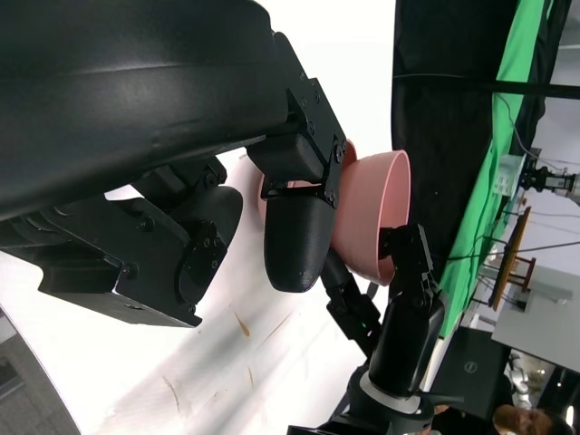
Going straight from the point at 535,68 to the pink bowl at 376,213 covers 39.8 inches.
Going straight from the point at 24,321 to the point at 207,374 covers 7.7 inches.
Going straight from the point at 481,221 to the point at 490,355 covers 30.2 inches.
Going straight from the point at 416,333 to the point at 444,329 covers 40.6 inches.
